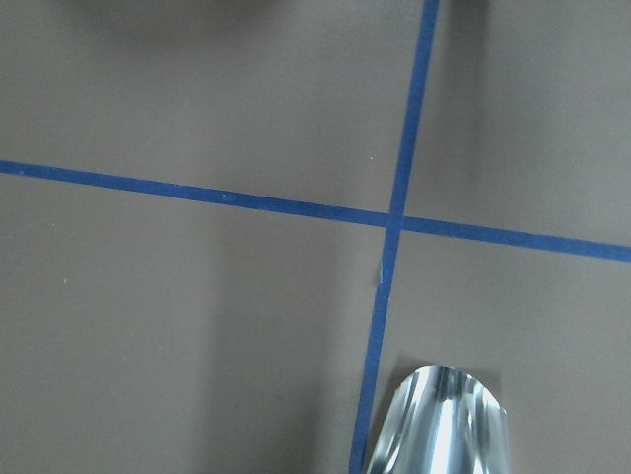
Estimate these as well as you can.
**How far from the camera would you say pixel x=218, y=340 is?
(1) 33.6 cm
(2) 49.6 cm**
1

**Depth reading at pixel x=35, y=69?
(1) 215.0 cm
(2) 117.1 cm
(3) 63.7 cm
(4) 34.7 cm**
4

**Is the camera more than 70 cm away from pixel x=252, y=392?
(1) Yes
(2) No**
2

